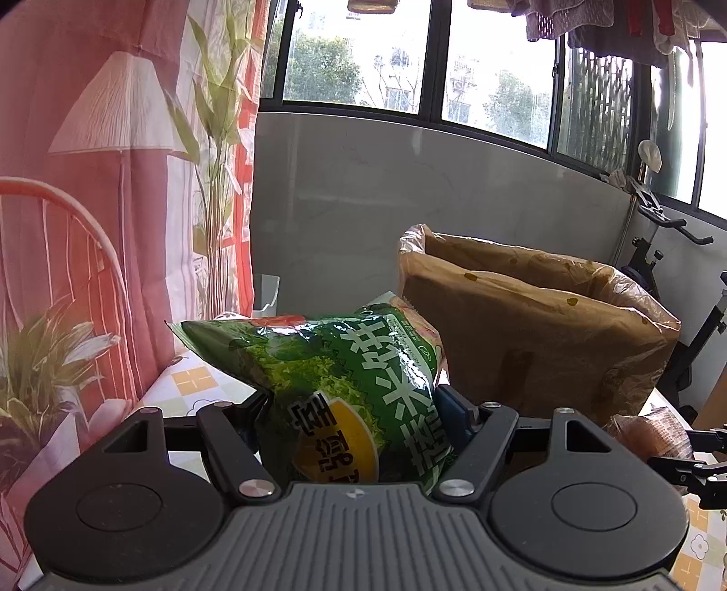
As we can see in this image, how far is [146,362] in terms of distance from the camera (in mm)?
434

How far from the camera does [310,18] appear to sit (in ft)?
3.836

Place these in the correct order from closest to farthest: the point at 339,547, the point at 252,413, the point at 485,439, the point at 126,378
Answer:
the point at 339,547, the point at 485,439, the point at 252,413, the point at 126,378

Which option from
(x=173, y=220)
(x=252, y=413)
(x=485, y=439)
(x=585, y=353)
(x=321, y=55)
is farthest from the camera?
(x=321, y=55)

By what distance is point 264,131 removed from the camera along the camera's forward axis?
129.8 cm

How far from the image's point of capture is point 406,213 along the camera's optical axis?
1.510m

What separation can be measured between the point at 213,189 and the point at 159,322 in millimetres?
269

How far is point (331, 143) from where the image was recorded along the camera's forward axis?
53.09 inches

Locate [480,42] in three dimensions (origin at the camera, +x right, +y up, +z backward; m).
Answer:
(0.642, 1.379, -1.270)

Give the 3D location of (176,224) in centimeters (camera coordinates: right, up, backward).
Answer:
(-28.3, 13.2, -46.8)

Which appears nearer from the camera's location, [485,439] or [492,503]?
[492,503]

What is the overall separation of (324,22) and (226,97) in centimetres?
118.0

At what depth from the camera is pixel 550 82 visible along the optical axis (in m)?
1.363

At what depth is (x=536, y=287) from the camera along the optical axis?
247 mm

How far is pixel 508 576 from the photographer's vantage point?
0.118ft

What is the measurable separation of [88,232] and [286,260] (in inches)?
50.59

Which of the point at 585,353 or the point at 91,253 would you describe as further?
the point at 91,253

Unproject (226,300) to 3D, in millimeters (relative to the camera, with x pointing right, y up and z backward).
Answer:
(-289, 18, -719)

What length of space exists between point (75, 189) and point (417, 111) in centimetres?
157.6

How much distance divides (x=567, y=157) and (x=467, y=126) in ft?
2.122

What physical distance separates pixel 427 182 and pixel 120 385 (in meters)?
1.432

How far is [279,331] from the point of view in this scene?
0.121 metres

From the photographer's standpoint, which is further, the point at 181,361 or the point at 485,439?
the point at 181,361
